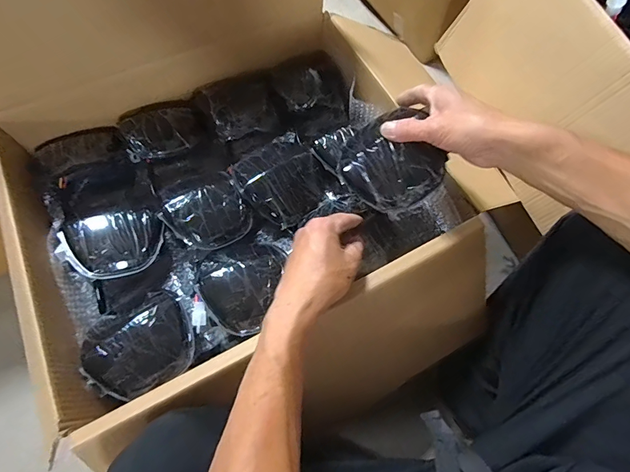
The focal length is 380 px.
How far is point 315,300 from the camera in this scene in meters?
0.345

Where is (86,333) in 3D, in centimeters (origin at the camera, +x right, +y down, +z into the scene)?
(-29.2, 12.2, 50.1)

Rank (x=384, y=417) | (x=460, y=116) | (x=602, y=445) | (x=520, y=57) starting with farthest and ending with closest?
(x=384, y=417) > (x=520, y=57) > (x=602, y=445) > (x=460, y=116)

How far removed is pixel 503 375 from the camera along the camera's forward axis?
1.843 feet

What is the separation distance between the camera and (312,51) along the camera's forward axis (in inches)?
25.09

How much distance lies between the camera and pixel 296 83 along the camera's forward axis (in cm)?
61.8

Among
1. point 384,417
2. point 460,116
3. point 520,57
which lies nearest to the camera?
point 460,116

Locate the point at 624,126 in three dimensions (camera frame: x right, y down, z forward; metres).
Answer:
(0.415, -0.148, 0.496)

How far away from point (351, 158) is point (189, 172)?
0.903 ft

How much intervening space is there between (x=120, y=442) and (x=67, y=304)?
0.644ft

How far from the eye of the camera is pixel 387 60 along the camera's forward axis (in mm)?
660

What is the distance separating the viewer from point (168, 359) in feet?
1.498

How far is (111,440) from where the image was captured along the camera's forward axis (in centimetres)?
39.3

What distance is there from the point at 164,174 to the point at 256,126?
0.160 meters

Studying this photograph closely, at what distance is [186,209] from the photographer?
0.512 m

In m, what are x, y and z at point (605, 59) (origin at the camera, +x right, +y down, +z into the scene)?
(0.382, -0.234, 0.482)

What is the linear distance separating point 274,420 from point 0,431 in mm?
828

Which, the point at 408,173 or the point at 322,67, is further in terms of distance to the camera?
the point at 322,67

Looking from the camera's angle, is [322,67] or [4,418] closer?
[322,67]

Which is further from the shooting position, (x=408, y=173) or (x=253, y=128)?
(x=253, y=128)

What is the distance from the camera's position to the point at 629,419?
40.8 centimetres

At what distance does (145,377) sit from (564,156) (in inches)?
19.67

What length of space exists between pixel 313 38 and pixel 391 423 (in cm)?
71.8
